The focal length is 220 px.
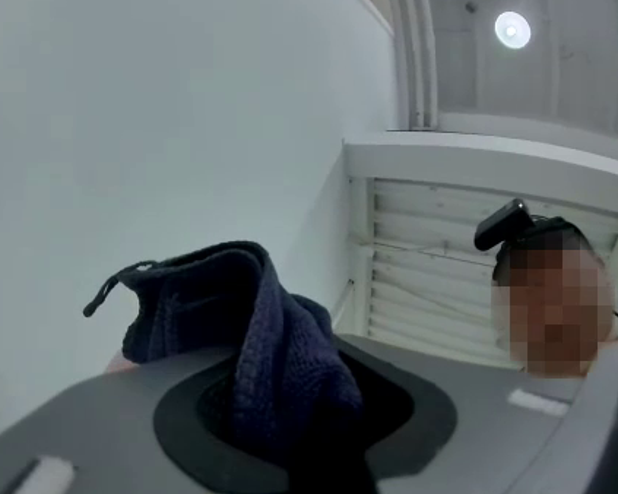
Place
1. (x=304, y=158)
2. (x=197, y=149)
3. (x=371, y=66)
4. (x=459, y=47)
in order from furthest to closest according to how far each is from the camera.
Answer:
1. (x=459, y=47)
2. (x=371, y=66)
3. (x=304, y=158)
4. (x=197, y=149)

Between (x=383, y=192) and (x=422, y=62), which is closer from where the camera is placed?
(x=383, y=192)

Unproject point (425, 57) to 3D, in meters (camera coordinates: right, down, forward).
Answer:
(1.558, -2.419, 2.088)

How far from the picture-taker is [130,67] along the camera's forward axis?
0.284m

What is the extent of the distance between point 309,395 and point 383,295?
7.048 feet

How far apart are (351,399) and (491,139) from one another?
5.107ft

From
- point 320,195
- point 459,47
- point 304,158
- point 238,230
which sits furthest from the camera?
point 459,47

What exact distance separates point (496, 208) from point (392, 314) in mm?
1391

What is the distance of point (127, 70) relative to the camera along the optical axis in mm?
282

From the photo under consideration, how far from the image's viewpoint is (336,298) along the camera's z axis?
5.326 ft

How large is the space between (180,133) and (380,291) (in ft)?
6.610

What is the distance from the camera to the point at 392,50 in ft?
6.505

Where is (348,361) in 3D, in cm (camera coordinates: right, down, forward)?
(1.6, 4.8, 8.7)

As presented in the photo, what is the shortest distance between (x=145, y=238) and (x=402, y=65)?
11.032 ft

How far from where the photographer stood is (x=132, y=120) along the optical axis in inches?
12.99

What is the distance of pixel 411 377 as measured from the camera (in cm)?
6.7

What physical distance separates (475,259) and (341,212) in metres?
1.065

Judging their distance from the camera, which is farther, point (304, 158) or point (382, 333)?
point (382, 333)

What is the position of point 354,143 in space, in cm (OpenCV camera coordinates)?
(26.3, -58.5, 116.4)

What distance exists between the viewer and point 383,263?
185.2 cm

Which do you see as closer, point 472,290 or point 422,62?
point 472,290

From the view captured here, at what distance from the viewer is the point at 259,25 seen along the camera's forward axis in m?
0.506

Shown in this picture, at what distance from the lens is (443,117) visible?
8.654 feet
